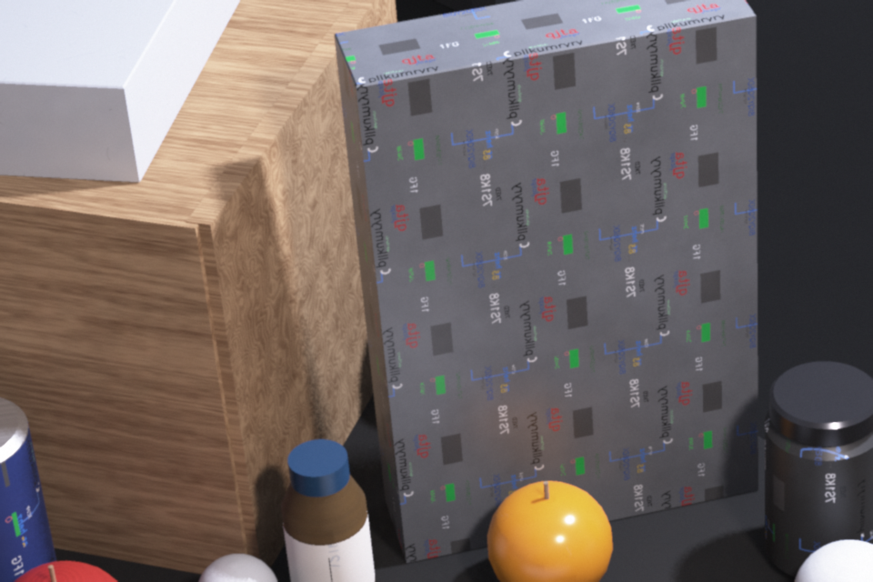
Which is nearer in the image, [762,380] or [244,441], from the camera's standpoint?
[244,441]

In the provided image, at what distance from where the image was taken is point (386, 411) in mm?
1339

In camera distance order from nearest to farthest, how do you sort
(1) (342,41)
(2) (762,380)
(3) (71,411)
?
(1) (342,41), (3) (71,411), (2) (762,380)

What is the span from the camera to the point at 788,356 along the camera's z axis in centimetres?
276.1

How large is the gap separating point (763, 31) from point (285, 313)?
81.44 inches

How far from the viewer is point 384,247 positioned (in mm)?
1264

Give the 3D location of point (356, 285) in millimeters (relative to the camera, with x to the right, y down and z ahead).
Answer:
(-45, -3, 1451)

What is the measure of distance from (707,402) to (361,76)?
0.912 ft

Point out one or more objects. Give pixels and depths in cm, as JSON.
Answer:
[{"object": "bottle", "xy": [326, 517], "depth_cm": 130.0}, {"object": "box", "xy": [556, 255], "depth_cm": 129.0}]

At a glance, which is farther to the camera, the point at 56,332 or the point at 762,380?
the point at 762,380

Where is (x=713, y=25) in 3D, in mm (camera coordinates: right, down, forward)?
(131, -126, 1237)

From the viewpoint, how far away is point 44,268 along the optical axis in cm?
129.5

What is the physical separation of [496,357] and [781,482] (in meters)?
0.156

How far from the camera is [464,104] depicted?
1.230 meters

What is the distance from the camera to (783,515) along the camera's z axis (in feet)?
4.333

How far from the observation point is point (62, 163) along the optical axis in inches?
50.65

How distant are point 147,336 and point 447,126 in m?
0.190

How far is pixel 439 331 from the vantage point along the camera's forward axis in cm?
129.9
